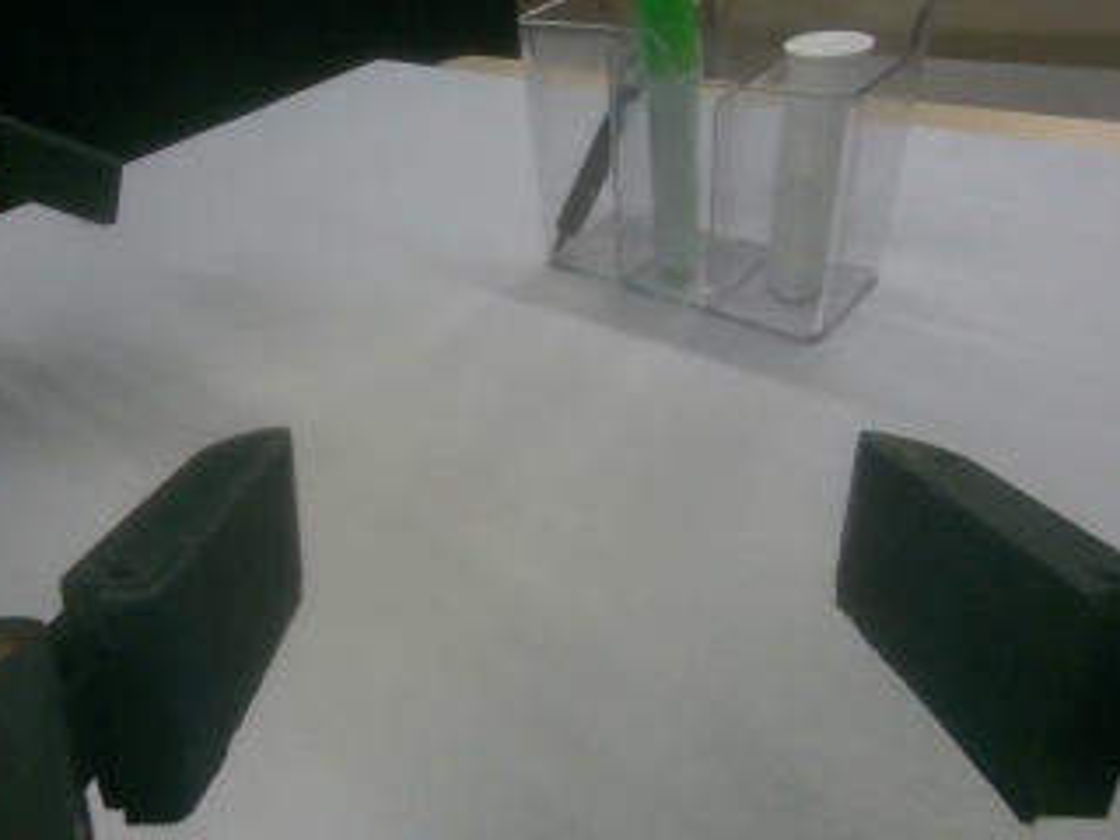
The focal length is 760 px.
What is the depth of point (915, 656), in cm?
8.2
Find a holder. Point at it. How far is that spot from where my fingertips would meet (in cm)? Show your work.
Where the fingertips would meet: at (559, 464), depth ≈ 11.2 cm
Holder: at (719, 166), depth ≈ 25.3 cm
Forward = object depth − fingertip depth = 25.3 − 11.2 = 14.1 cm
Right of the fingertips ≈ 6.5 cm
Down from the fingertips ≈ -9.1 cm
Distance = √(forward² + right² + down²) = √(14.1² + 6.5² + (-9.1)²) = 18.0 cm
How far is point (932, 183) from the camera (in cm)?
35.0
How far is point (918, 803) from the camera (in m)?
0.15
